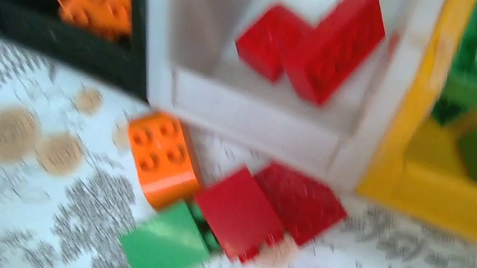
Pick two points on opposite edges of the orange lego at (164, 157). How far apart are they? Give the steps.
Physical size ~ 3.3 cm
Edges: (136, 167), (192, 149)
Apparent size = sqrt((192 - 136)**2 + (167 - 149)**2) = 59 px
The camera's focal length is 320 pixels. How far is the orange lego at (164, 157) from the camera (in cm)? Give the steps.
Distance from the camera = focal length * physical size / apparent size = 320 * 3.3 / 59 = 17.9 cm
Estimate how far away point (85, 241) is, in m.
0.194
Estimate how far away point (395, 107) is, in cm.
12.9
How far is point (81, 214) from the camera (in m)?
0.198
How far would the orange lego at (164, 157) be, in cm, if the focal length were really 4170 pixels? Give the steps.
Distance from the camera = focal length * physical size / apparent size = 4170 * 3.3 / 59 = 233.2 cm
